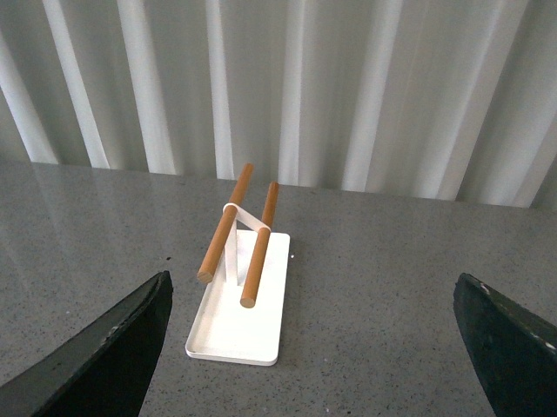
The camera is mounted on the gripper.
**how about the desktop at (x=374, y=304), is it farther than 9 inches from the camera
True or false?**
true

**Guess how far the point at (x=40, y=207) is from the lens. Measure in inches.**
That's 25.4 inches.

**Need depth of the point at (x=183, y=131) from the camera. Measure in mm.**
That's 741 millimeters.

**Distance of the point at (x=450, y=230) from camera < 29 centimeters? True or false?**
false

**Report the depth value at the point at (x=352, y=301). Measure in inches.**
18.5 inches.

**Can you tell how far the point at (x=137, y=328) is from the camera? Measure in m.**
Maybe 0.078 meters.

